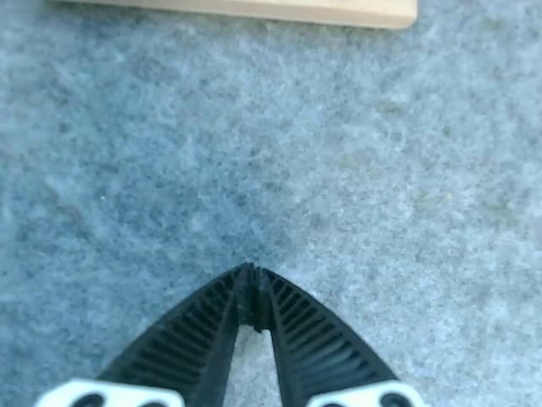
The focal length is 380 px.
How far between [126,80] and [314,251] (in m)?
0.083

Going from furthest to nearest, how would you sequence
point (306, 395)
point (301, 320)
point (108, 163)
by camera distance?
point (108, 163)
point (301, 320)
point (306, 395)

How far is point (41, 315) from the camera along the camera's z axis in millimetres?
119

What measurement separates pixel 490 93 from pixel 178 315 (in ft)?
0.416

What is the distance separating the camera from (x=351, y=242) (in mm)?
130

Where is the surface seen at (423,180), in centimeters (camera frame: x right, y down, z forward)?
(5.0, -0.8, 13.3)

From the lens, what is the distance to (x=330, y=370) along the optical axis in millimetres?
82

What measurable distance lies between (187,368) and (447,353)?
9.5 cm

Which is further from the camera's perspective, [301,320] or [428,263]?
[428,263]

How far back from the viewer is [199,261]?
124 millimetres

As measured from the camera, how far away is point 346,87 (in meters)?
0.130

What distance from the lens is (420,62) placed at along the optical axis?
0.437 ft

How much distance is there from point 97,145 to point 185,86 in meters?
0.034

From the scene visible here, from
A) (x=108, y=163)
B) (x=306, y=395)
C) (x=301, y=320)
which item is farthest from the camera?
(x=108, y=163)

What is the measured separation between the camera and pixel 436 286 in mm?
134

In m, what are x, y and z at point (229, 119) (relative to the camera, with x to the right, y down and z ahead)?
(-0.017, -0.028, 0.126)

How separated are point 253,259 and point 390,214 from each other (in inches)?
1.95

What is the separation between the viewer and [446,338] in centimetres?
13.4

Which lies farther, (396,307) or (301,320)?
(396,307)

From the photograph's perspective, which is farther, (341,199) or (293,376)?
(341,199)

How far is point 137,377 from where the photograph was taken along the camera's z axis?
0.260 feet

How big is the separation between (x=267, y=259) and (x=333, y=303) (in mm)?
27

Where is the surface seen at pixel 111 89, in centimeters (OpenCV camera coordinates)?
(-5.4, -3.7, 12.3)
